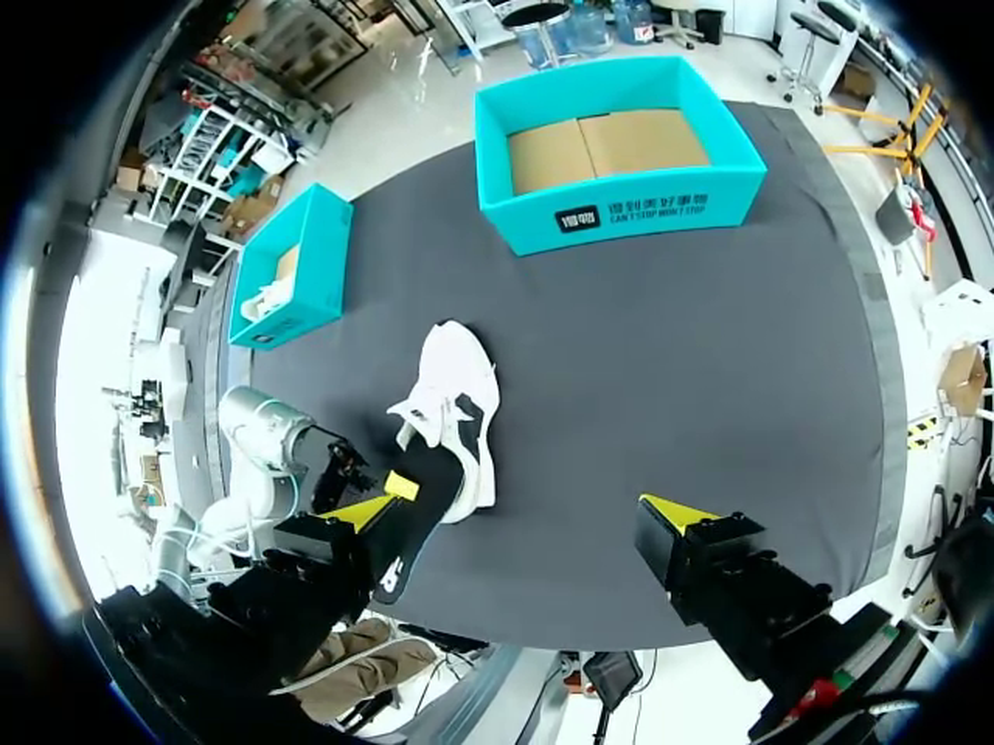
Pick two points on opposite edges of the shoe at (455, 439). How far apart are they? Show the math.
Real size ≈ 25.9 cm
Edges: (426, 339), (476, 509)
Size in pixels = √((476 − 426)² + (509 − 339)²) = 177 px
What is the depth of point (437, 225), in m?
0.547
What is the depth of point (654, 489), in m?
0.401
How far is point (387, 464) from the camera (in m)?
0.541
